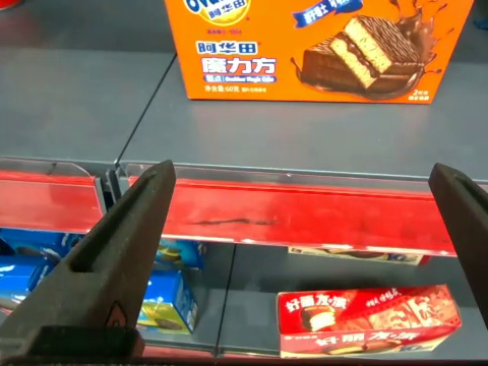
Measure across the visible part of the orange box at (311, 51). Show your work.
Actual span ≈ 17.4 cm
Edge pixels: (176, 51), (452, 51)
Span in pixels = 452 - 176 = 276 px
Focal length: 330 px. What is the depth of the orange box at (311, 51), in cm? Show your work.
Distance from the camera = focal length · actual span / span in pixels = 330 · 17.4 / 276 = 20.8 cm
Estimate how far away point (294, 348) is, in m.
0.447
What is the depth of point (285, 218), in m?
0.202
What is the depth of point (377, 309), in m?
0.442
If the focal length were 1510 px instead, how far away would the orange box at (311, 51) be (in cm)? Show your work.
Distance from the camera = focal length · actual span / span in pixels = 1510 · 17.4 / 276 = 95.2 cm
